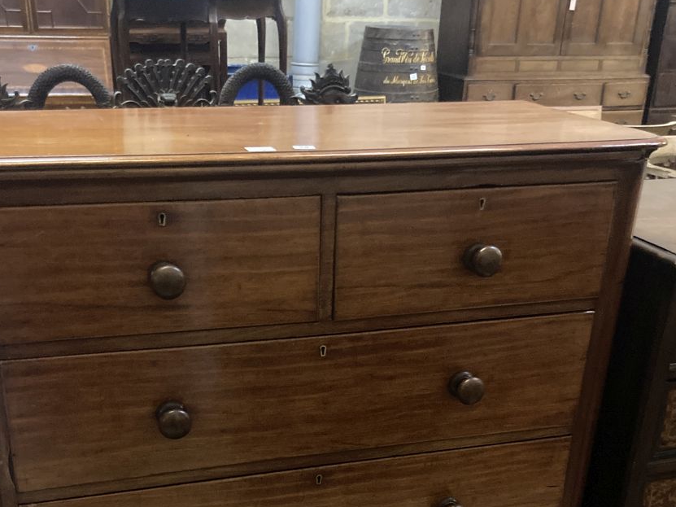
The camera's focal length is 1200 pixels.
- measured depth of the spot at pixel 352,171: 2.0 m
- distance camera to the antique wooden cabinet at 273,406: 2.1 m
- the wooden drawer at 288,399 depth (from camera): 2.1 m
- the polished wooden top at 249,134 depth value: 2.1 m
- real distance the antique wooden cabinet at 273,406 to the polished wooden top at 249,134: 0.5 m
